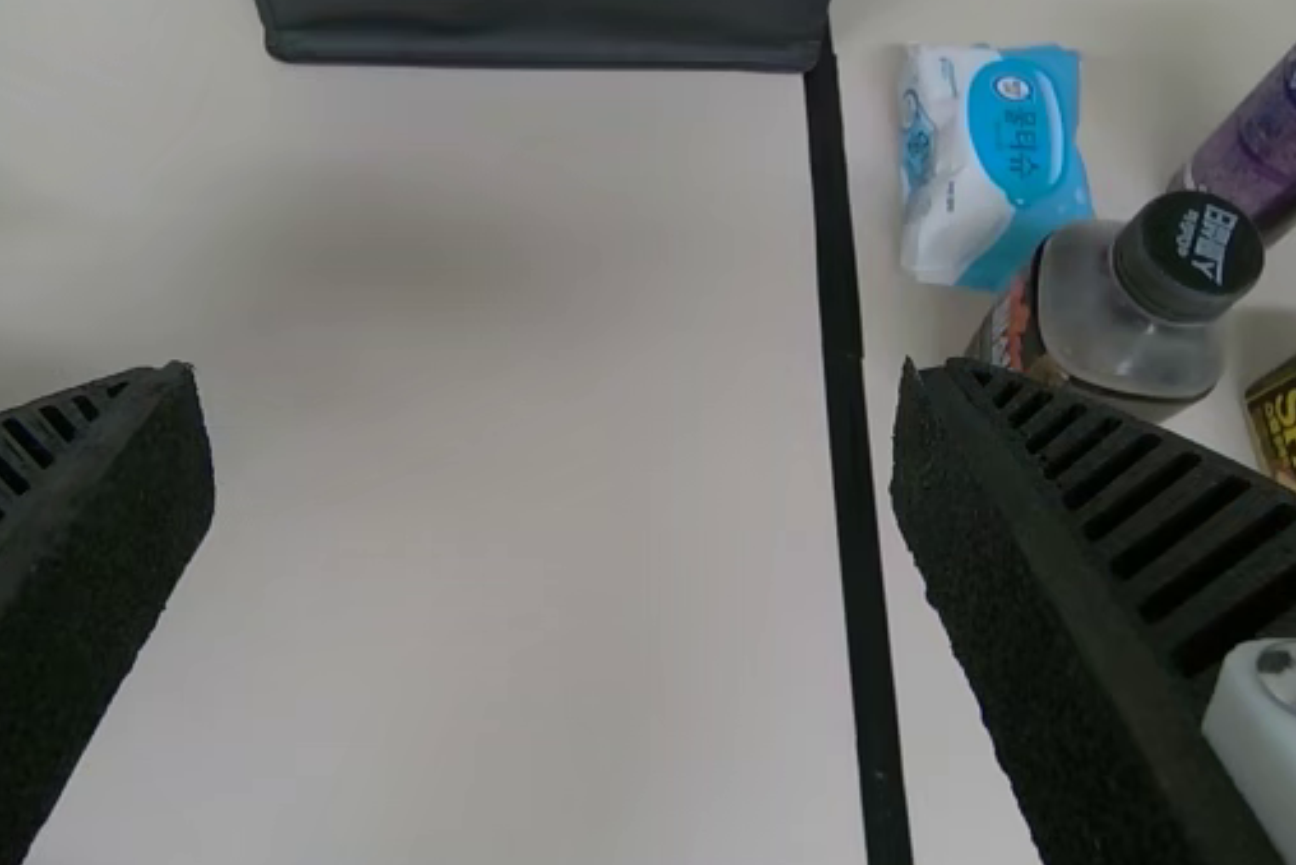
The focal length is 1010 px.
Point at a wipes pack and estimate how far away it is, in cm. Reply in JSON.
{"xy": [993, 174], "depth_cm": 45.6}
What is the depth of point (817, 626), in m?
0.42
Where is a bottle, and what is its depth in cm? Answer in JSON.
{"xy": [1113, 312], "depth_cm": 33.5}
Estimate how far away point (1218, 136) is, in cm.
48.0
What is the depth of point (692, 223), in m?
0.51
